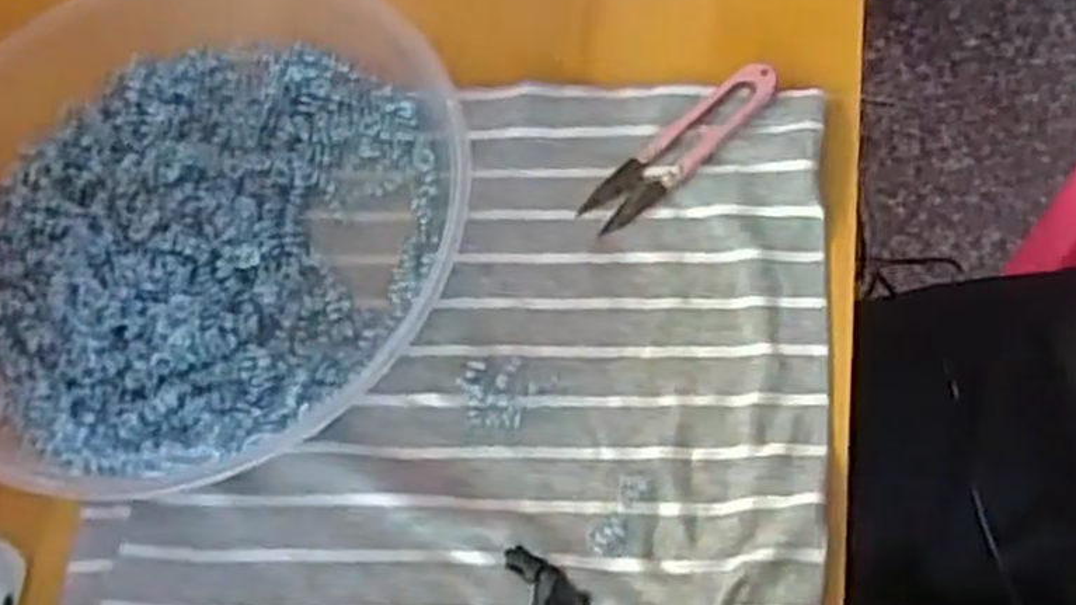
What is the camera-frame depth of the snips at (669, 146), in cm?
46.2
